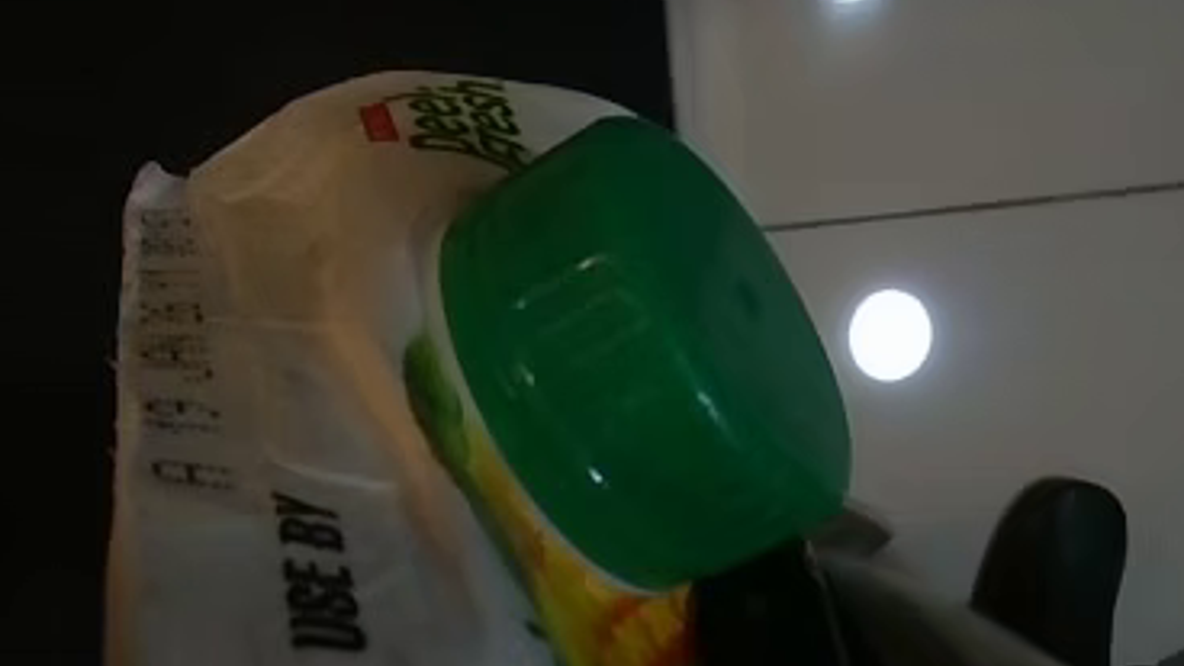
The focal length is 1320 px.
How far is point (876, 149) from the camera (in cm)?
57.9
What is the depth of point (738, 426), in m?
0.069
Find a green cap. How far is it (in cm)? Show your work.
Pixel: (632, 336)
Endpoints: (541, 158), (741, 558)
Apparent span = sqrt((741 - 541)^2 + (558 - 158)^2) = 447 px
Actual span: about 2.5 cm
Depth = focal length * actual span / apparent span = 1320 * 2.5 / 447 = 7.4 cm
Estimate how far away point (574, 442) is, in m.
0.070
